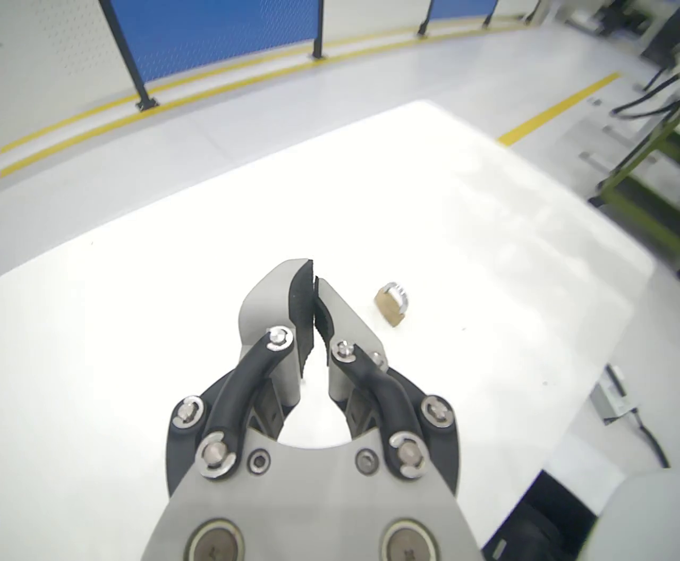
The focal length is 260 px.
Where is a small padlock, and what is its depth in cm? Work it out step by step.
Position in the image: (391, 306)
Endpoints: (382, 287), (404, 317)
Span in pixels = √((404 - 382)² + (317 - 287)²) = 37 px
True span ≈ 4.2 cm
Depth = focal length · true span / span in pixels = 260 · 4.2 / 37 = 29.5 cm
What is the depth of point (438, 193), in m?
0.447
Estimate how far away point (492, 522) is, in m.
0.227
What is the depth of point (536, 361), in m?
0.312
